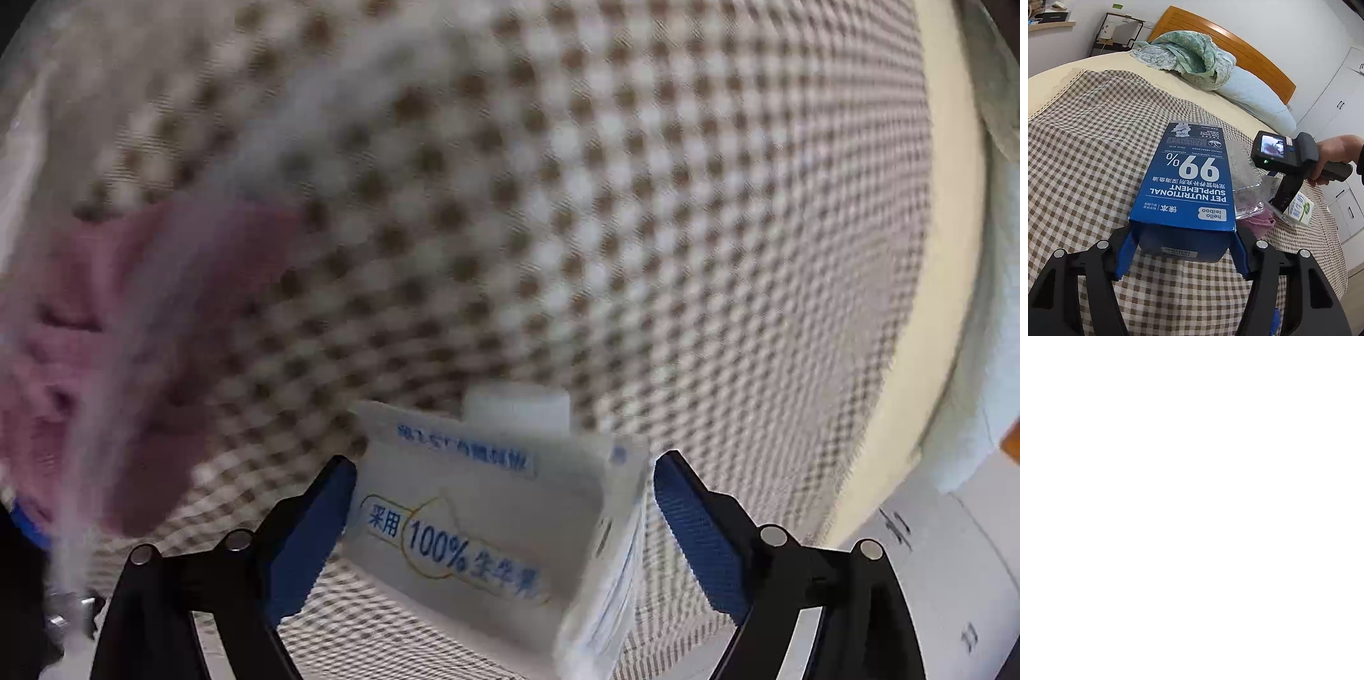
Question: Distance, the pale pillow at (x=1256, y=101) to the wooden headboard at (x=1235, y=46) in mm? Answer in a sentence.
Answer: It comes to 753mm.

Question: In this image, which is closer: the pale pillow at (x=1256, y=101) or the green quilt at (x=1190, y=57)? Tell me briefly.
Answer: The green quilt, I think.

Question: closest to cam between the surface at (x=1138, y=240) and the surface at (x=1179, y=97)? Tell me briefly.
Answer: The surface at (x=1138, y=240).

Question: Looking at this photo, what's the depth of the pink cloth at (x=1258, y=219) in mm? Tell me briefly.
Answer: 200mm from the camera.

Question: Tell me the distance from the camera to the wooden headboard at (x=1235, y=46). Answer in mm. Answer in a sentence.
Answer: I'd say 1192mm.

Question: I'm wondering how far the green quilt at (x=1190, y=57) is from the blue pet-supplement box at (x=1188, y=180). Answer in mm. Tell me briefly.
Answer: Around 820mm.

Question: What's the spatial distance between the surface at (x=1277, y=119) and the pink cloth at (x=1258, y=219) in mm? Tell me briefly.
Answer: About 1108mm, straight-line.

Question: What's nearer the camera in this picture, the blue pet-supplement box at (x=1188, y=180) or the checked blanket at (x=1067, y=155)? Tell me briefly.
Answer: The blue pet-supplement box, it seems.

